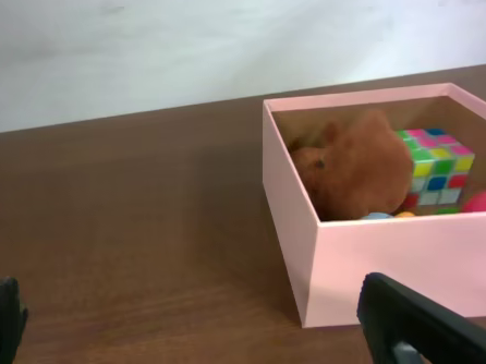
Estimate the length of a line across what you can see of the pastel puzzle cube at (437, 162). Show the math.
Real span ≈ 7.5 cm
Opposite edges: (435, 129), (441, 204)
Span in pixels = √((441 − 435)² + (204 − 129)²) = 75 px
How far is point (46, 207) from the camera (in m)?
0.41
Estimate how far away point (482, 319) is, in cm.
24.8
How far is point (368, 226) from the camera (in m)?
0.20
